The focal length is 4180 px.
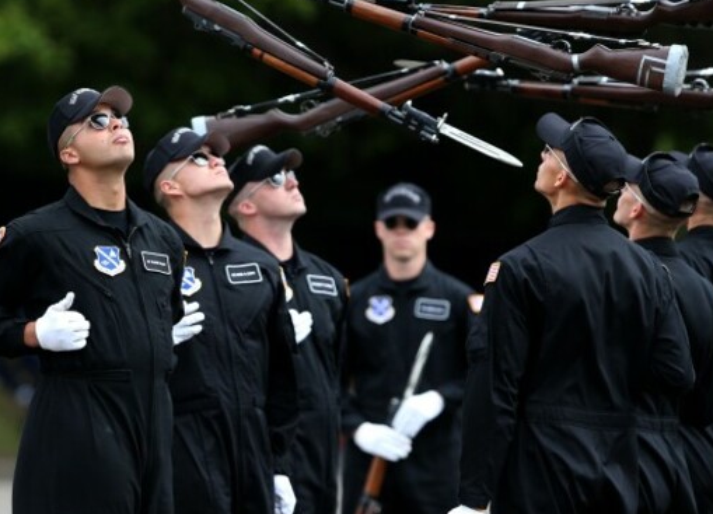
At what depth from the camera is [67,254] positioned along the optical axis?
1405 cm

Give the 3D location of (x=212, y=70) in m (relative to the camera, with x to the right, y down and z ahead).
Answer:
(-1.37, -1.78, 39.81)

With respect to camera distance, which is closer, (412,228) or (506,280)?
(506,280)

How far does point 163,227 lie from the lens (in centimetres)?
1500

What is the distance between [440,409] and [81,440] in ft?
20.4

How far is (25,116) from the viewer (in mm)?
38916

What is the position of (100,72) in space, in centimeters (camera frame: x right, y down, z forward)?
(-244, -176, 3975)

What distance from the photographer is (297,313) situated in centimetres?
1886

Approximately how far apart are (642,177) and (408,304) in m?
4.50

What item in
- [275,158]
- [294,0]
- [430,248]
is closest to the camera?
[275,158]

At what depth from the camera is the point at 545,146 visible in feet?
48.5

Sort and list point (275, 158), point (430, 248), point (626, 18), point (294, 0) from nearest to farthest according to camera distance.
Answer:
point (626, 18) < point (275, 158) < point (294, 0) < point (430, 248)

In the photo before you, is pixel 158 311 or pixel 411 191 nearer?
pixel 158 311

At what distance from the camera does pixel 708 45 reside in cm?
4025

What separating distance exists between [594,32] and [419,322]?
6441 millimetres

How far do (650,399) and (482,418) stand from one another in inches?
58.6

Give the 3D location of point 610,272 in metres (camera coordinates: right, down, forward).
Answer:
(0.86, 0.05, 14.24)

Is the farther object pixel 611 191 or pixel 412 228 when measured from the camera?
pixel 412 228

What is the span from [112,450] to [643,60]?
88.1 inches

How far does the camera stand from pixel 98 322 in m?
13.9

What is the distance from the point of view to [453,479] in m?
19.9

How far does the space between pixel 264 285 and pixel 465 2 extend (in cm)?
2369

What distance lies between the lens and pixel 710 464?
16592 millimetres
